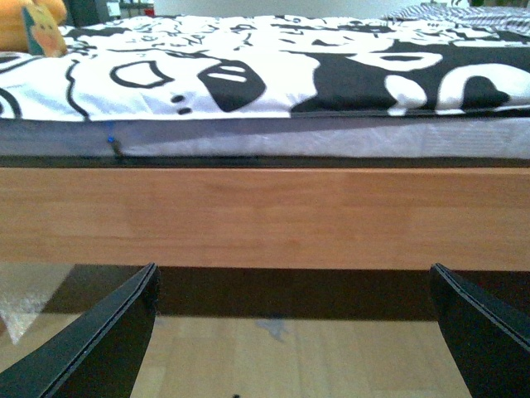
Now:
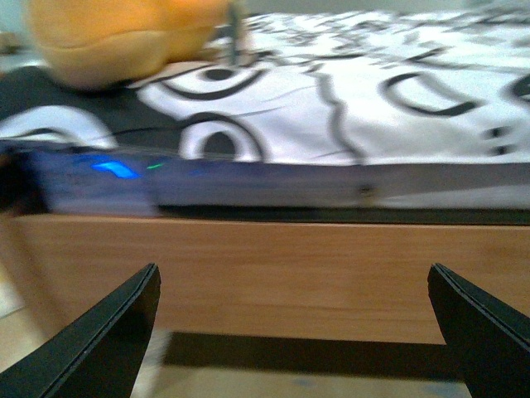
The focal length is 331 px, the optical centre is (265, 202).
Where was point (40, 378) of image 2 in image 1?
on the gripper
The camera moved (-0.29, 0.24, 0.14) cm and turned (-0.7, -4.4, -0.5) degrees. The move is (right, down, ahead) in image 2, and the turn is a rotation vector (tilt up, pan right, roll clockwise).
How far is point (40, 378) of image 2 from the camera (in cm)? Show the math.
Same point in image 1: it moves with the camera, so can't triangulate
Depth by eye ≈ 5.8 cm
